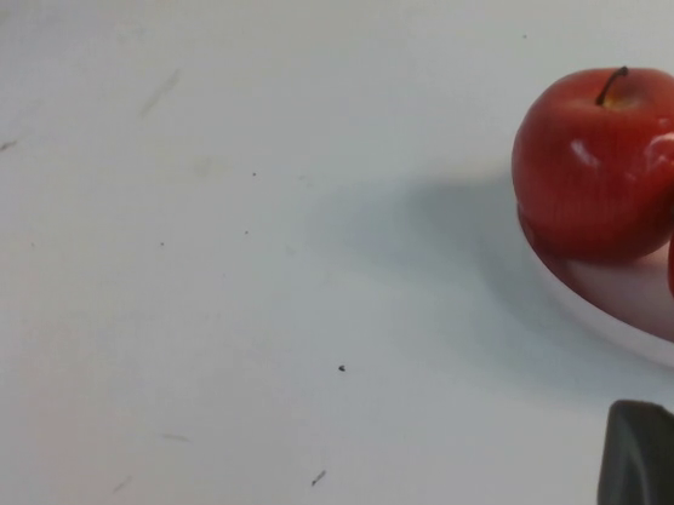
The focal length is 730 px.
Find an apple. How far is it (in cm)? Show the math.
Position in the image: (612, 150)
Endpoints: (612, 69), (612, 260)
Span in pixels = 260 − 69 = 191 px
Physical span ≈ 7.8 cm
Depth = focal length × physical span / span in pixels = 730 × 7.8 / 191 = 29.8 cm
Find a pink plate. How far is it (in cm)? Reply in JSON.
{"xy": [626, 303], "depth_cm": 30.8}
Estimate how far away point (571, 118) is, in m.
0.289
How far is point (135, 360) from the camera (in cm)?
30.3
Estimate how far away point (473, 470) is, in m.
0.255
